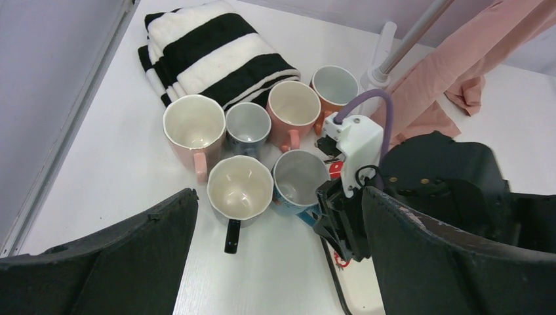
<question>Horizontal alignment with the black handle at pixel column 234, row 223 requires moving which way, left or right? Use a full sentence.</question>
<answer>To grasp the black handle at pixel column 234, row 223, the jaws have to slide left.</answer>
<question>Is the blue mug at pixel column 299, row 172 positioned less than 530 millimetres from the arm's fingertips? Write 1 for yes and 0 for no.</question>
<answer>1</answer>
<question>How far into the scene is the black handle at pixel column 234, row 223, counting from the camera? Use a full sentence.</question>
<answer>The estimated depth of the black handle at pixel column 234, row 223 from the camera is 341 millimetres.</answer>
